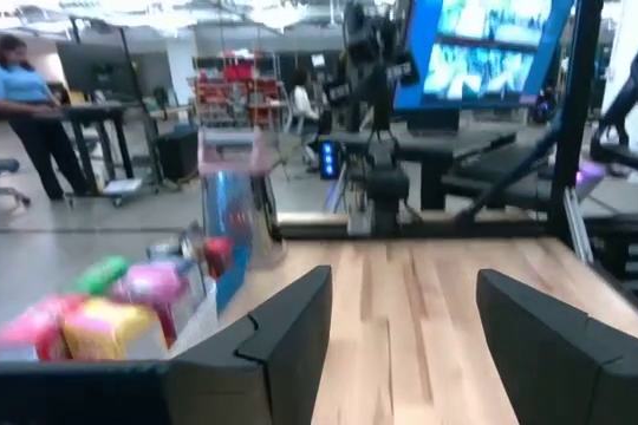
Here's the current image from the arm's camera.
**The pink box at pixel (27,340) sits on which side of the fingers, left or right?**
Left.

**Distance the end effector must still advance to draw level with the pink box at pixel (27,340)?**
168 mm.

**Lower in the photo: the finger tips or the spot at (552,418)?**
The spot at (552,418).

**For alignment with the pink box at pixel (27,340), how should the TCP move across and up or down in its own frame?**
301 mm to the left; 153 mm down.

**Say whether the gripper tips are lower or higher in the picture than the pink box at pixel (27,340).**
Higher.

